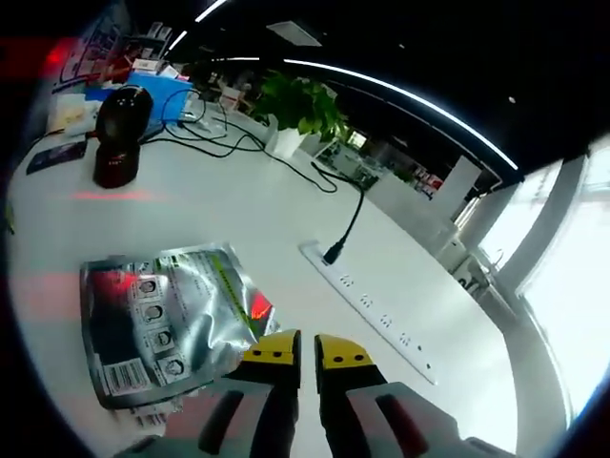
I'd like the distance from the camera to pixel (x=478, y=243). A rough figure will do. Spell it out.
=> two hundred ninety-one centimetres
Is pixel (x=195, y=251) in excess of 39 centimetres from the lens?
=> no
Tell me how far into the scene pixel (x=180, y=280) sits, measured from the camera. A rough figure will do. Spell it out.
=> fourteen centimetres
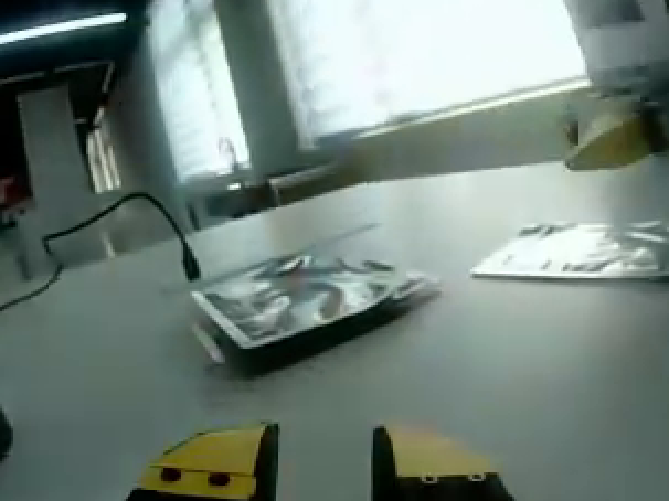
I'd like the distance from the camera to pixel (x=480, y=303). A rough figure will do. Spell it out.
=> thirty centimetres
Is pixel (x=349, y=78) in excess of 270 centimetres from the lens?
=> no
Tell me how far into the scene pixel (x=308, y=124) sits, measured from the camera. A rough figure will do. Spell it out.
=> two hundred twenty-three centimetres
